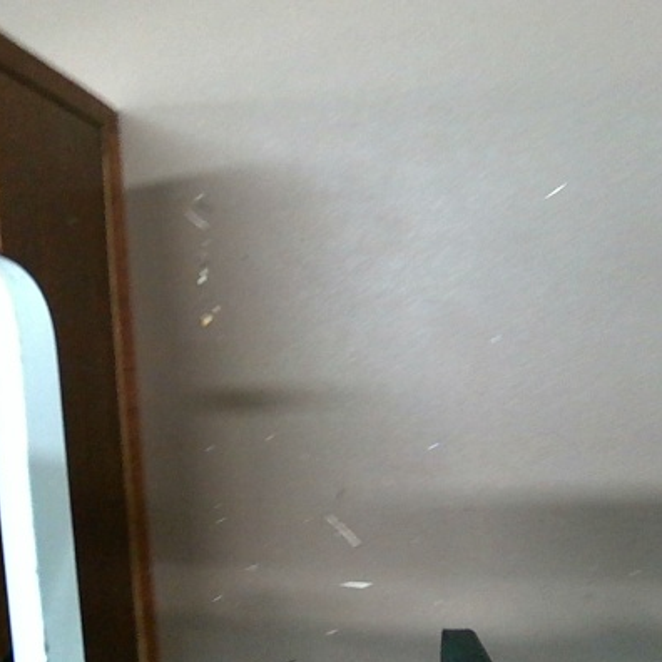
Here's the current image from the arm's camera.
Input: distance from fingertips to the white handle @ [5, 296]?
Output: 10.4 cm.
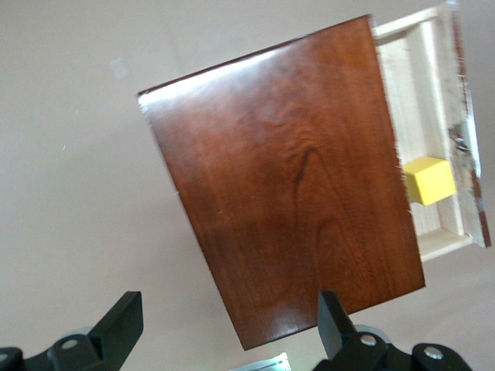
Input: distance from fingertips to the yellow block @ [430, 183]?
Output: 36.1 cm.
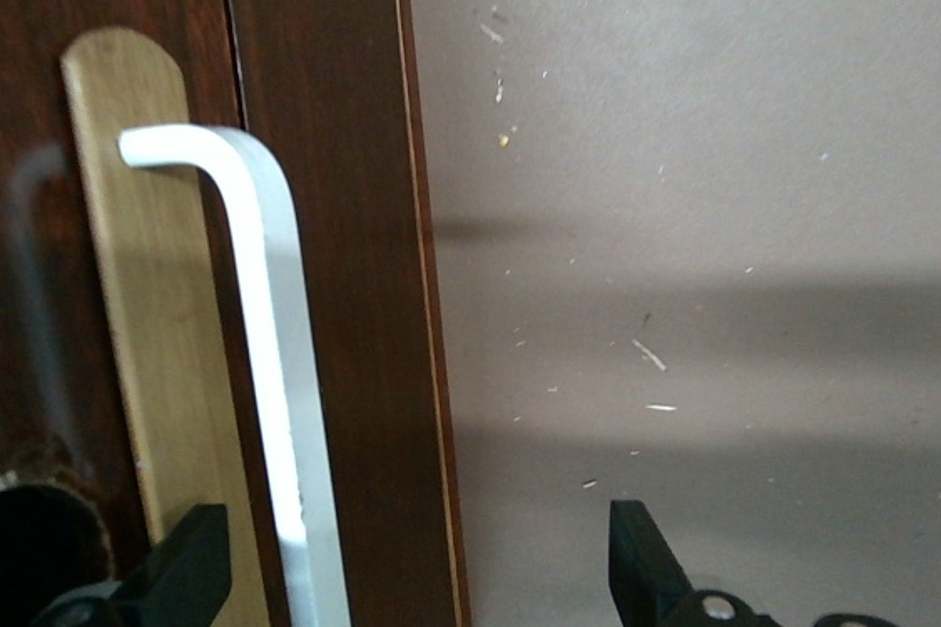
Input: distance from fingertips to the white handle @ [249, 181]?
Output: 9.6 cm.
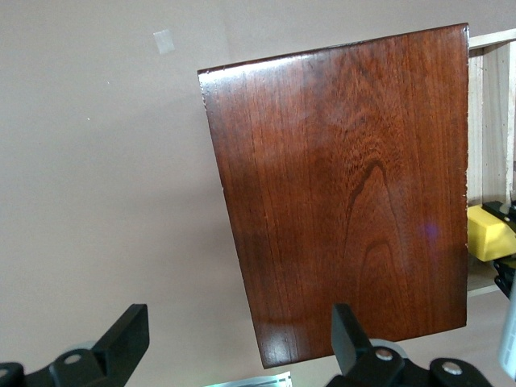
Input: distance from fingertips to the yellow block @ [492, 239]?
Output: 35.9 cm.
